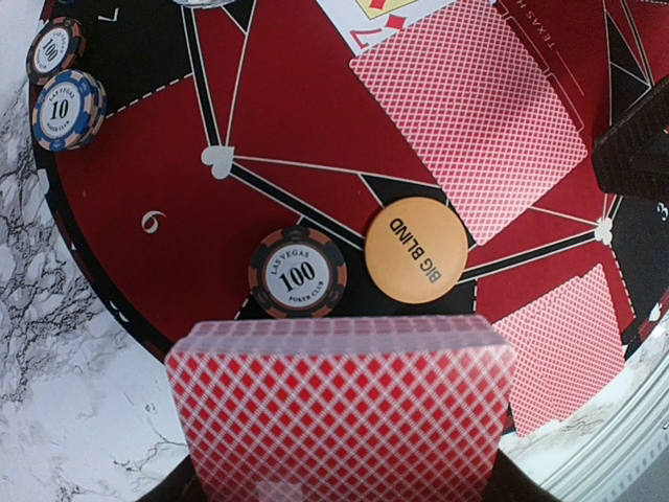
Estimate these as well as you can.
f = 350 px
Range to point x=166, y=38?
13.6 cm.
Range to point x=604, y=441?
19.7 cm.
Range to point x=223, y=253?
15.5 cm.
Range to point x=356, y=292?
16.1 cm.
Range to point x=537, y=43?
14.6 cm.
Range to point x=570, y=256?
16.5 cm.
